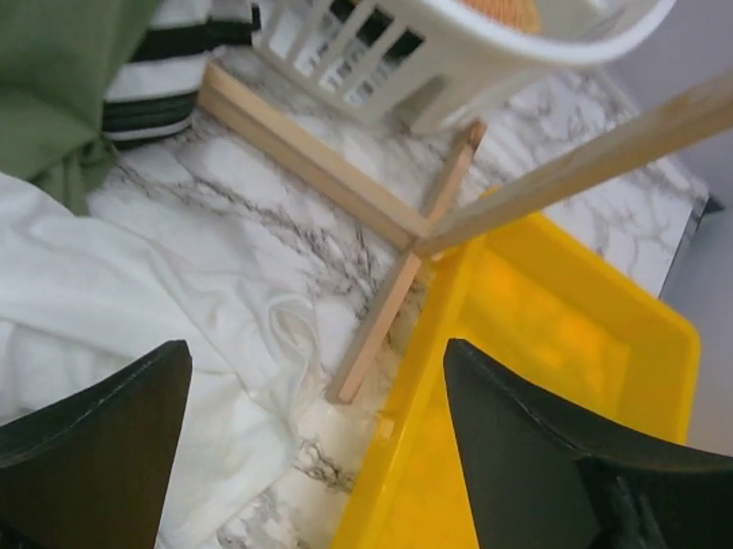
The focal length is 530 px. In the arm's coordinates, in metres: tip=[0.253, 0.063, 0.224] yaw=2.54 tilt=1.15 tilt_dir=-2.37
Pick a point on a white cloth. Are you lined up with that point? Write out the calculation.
White cloth: pixel (30, 300)
Spot straight below the gripper: (194, 387)
Gap right in the image ≈ -0.091 m
Gap up in the image ≈ 0.039 m
Image right, in the arm's axes = (cos(yaw), sin(yaw)) = (cos(2.54), sin(2.54)) = (-0.824, 0.566)
Image up, in the arm's axes = (-sin(yaw), cos(yaw)) = (-0.566, -0.824)
Move = gap right × image right + gap up × image up = -0.091 × (-0.824, 0.566) + 0.039 × (-0.566, -0.824) = (0.053, -0.084) m
New position = tip + move = (0.253, 0.063) + (0.053, -0.084) = (0.306, -0.021) m
Distance to move = √(0.053² + (-0.084)²) = 0.099 m
Lined up (within 0.02 m)? 0.099 ≥ 0.02, so no
